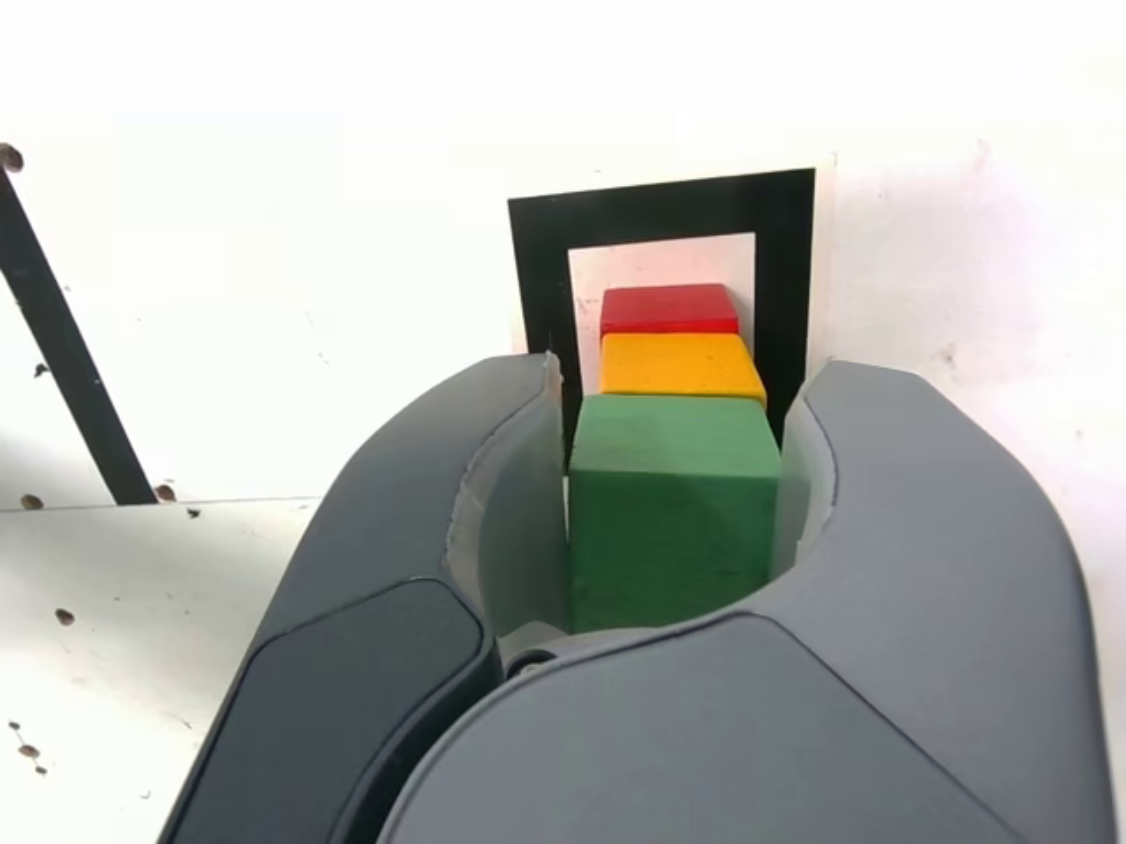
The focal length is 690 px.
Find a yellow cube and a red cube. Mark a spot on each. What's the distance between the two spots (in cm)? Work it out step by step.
Yellow cube: pixel (643, 364), depth ≈ 17.7 cm
Red cube: pixel (687, 308), depth ≈ 20.8 cm
Offset across the image ≈ 2.6 cm
Depth offset = 20.8 − 17.7 = 3.1 cm
Distance = √(offset across the image² + depth offset²) = √(2.6² + 3.1²) = 4.0 cm
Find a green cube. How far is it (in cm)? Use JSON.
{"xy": [674, 473], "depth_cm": 12.5}
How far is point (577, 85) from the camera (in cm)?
20.7
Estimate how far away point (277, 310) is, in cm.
24.8
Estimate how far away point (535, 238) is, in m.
0.228
